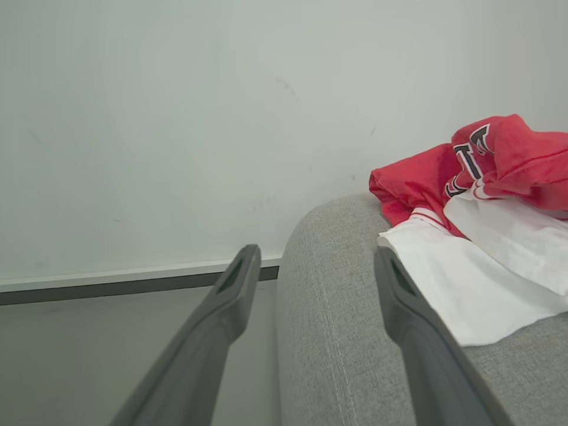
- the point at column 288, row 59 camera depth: 490 millimeters
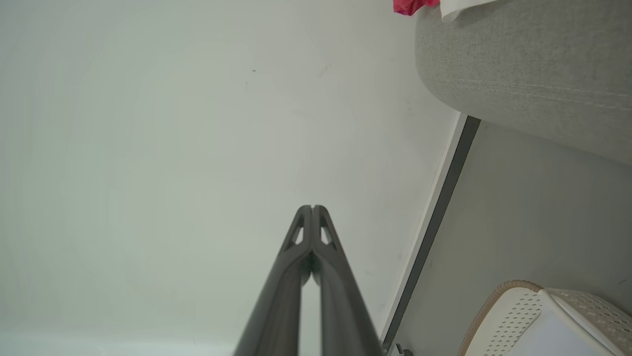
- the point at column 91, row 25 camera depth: 494 millimeters
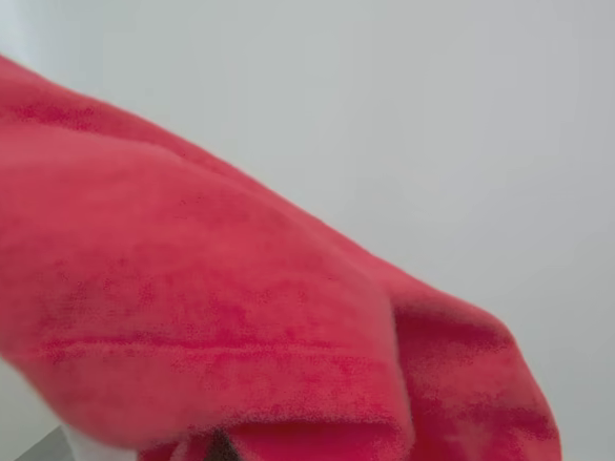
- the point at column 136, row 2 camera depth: 770 millimeters
